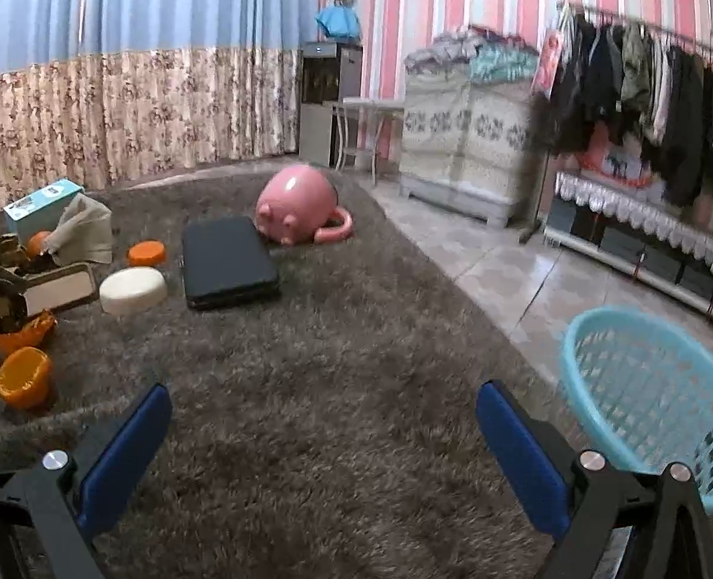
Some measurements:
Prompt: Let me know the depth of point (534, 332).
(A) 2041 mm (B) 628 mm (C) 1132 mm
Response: C

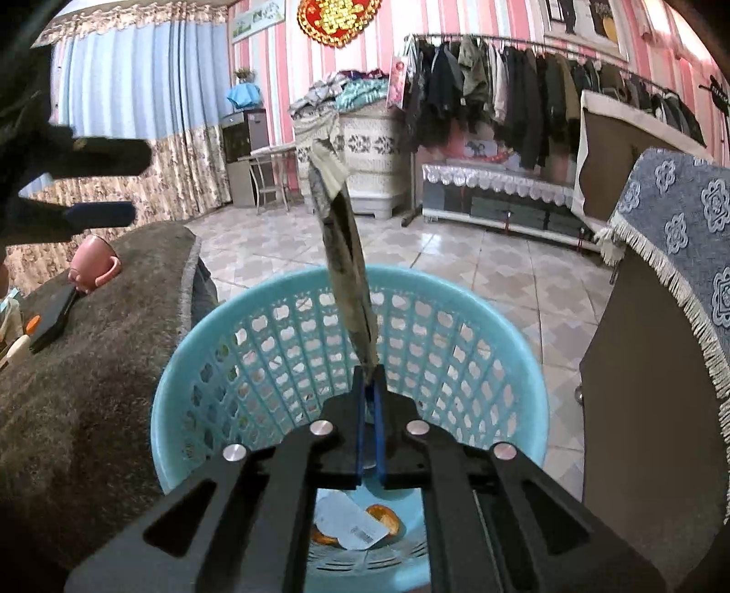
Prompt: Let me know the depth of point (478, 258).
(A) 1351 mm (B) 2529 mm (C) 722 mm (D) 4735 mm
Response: A

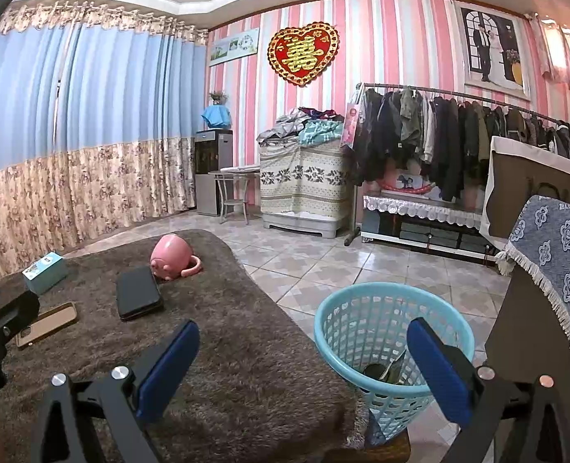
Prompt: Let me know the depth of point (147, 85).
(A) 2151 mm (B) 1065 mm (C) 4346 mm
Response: A

